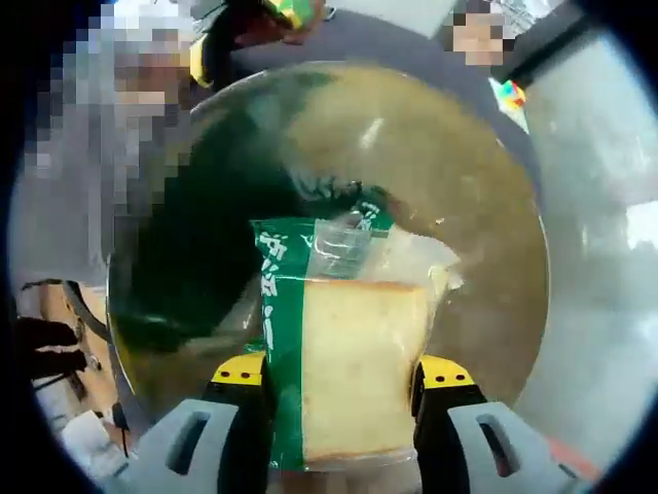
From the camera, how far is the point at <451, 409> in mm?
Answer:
54mm
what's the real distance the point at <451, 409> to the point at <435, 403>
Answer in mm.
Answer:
7mm
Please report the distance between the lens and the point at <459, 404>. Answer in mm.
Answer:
55mm
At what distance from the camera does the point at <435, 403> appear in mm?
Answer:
59mm
